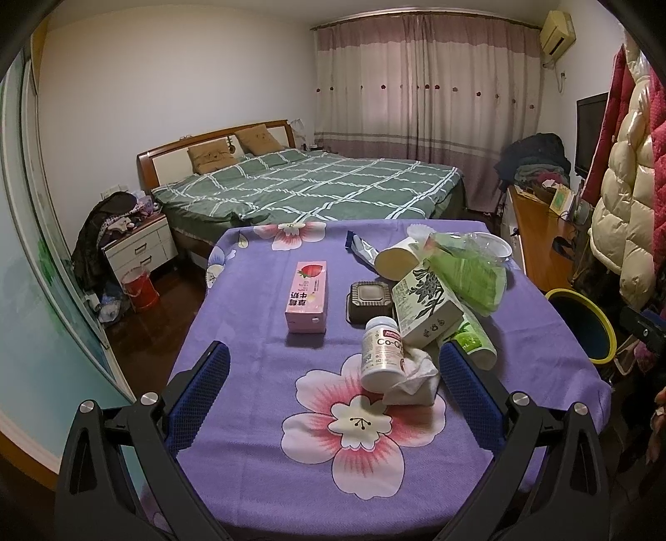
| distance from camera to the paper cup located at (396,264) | 0.402 m |
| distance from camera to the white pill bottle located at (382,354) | 0.253 m |
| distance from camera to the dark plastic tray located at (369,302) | 0.351 m |
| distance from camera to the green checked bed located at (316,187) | 1.556 m |
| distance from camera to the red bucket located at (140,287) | 1.417 m |
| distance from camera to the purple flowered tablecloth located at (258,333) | 0.346 m |
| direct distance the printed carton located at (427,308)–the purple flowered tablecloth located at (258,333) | 0.227 m |
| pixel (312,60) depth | 2.728 m |
